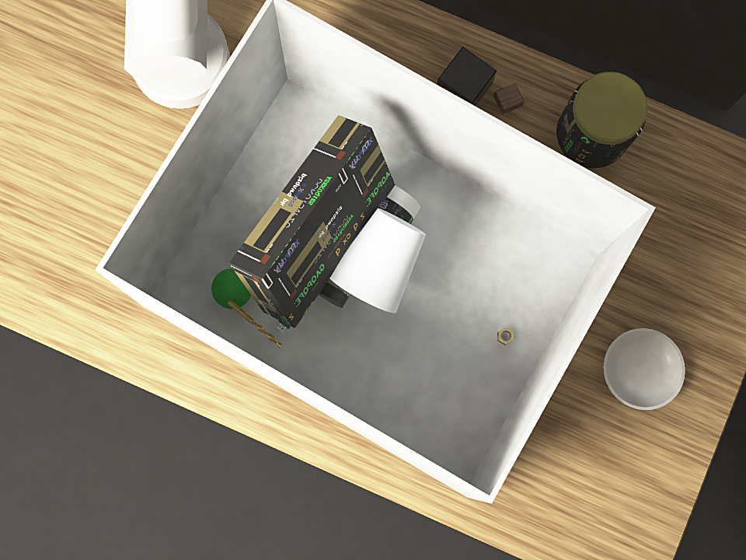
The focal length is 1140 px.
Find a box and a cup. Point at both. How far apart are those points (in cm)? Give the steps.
Box: pixel (314, 221), depth ~ 105.4 cm
Cup: pixel (380, 260), depth ~ 109.4 cm
Offset across the image ~ 7.1 cm
Depth offset = 109.4 - 105.4 = 4.0 cm
Straight-line distance = sqrt(offset across the image**2 + depth offset**2) = sqrt(7.1**2 + 4.0**2) = 8.1 cm
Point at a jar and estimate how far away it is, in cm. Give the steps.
Location: (601, 120)
Edge pixels: (572, 95), (630, 143)
Size in pixels = sqrt((630 - 572)**2 + (143 - 95)**2) = 75 px
Actual size ~ 7.8 cm
Distance = focal length * actual size / size in pixels = 1140 * 7.8 / 75 = 118.6 cm
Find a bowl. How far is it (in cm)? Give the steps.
Location: (644, 369)
Edge pixels: (644, 328), (644, 409)
Size in pixels = 409 - 328 = 81 px
Actual size ~ 8.5 cm
Distance = focal length * actual size / size in pixels = 1140 * 8.5 / 81 = 119.6 cm
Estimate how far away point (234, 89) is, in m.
1.08
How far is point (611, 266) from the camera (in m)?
1.04
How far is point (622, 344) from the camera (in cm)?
120.9
